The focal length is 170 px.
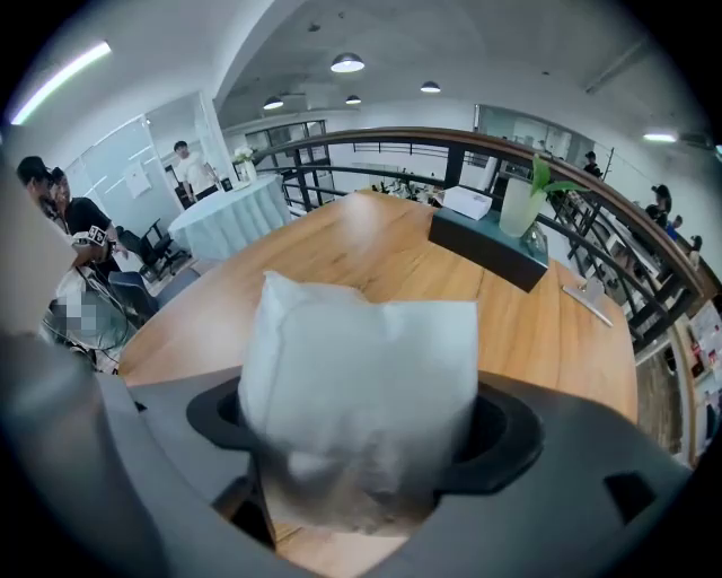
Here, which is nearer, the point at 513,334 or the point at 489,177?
the point at 513,334

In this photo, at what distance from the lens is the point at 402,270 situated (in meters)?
0.317

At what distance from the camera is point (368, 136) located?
73.4cm

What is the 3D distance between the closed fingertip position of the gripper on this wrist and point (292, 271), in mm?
281

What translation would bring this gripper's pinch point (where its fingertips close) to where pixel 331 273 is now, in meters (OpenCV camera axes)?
(-0.047, -0.076, 0.219)

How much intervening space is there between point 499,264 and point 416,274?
0.169m

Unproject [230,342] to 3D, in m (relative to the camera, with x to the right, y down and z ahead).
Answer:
(-0.212, 0.095, 0.236)

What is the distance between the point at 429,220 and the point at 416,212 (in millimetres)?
59

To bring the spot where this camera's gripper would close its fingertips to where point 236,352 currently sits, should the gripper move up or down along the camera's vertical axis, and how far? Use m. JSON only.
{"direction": "down", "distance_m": 0.053}

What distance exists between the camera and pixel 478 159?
394.6cm

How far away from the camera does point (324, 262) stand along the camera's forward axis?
1.151ft

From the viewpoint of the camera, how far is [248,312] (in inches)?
10.93

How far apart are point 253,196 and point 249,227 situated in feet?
0.681

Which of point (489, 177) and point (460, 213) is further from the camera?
point (489, 177)

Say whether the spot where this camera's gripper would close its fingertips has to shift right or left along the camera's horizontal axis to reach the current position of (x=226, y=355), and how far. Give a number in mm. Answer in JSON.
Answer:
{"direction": "left", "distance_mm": 205}

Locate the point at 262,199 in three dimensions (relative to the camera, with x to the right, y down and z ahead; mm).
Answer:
(-672, -601, 1022)

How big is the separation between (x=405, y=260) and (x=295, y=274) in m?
0.226

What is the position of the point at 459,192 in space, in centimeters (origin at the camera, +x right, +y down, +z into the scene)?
(22.4, -20.7, 32.0)

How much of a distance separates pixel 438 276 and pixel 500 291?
12.3 cm

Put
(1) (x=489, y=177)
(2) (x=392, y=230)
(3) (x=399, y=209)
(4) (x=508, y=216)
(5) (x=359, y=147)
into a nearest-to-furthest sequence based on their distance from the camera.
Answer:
1. (4) (x=508, y=216)
2. (2) (x=392, y=230)
3. (3) (x=399, y=209)
4. (1) (x=489, y=177)
5. (5) (x=359, y=147)

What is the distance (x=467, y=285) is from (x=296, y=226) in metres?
0.468

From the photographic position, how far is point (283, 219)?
48.91 inches

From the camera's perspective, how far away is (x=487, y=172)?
10.343 ft

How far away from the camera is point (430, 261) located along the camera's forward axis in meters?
0.329

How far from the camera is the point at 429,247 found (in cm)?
35.9

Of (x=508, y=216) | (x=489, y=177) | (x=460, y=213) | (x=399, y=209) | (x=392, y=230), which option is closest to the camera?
(x=508, y=216)

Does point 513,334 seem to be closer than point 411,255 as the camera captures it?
Yes
